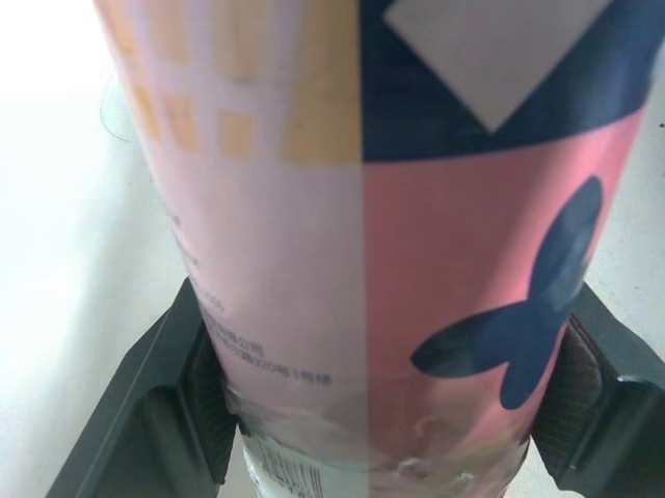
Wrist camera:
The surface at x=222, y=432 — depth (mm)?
68 mm

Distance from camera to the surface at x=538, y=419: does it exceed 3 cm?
yes

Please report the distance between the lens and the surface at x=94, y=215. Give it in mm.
168 mm

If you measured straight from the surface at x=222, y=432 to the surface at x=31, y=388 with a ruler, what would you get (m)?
0.110 m

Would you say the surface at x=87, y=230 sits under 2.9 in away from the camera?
no

